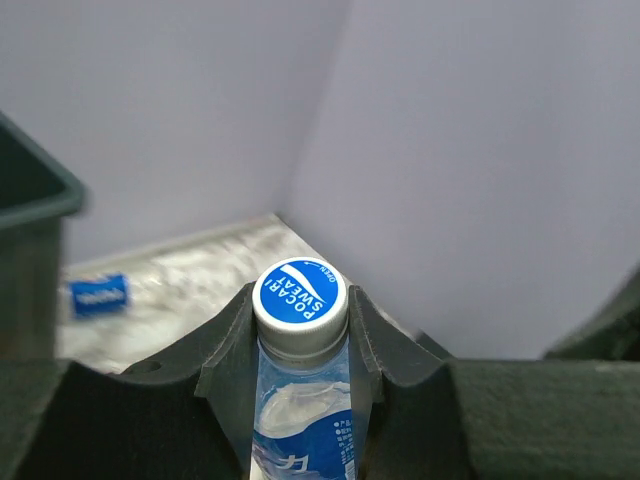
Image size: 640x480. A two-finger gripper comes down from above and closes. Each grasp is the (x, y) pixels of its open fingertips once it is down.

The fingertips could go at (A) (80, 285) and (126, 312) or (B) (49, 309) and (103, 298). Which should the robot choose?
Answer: A

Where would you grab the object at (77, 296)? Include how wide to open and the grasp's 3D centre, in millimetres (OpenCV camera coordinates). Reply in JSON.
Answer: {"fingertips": [[65, 303], [132, 299]], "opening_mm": 90, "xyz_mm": [-339, 85, 589]}

